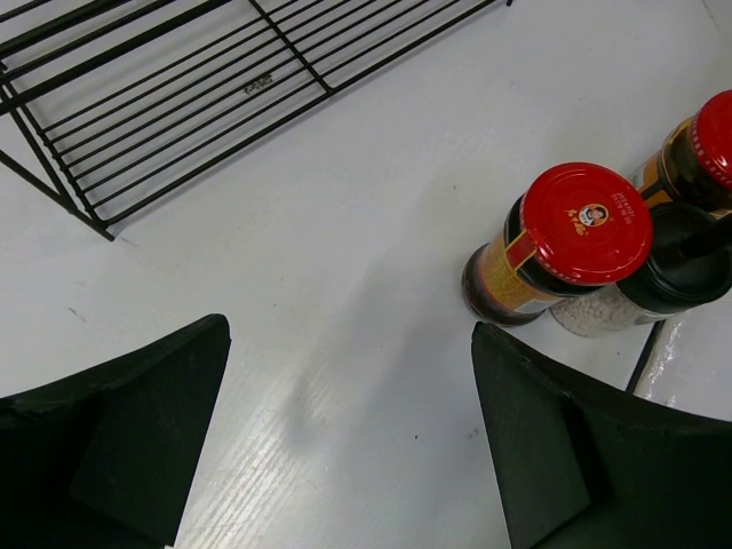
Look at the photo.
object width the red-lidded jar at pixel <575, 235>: 6 cm.
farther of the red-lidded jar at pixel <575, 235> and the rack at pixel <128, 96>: The rack.
